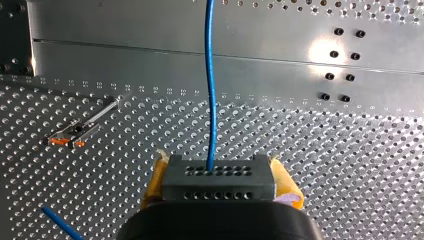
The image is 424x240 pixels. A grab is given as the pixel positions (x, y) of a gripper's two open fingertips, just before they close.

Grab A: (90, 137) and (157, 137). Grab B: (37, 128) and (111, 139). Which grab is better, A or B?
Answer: B

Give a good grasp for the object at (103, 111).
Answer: [[73, 118], [76, 148]]

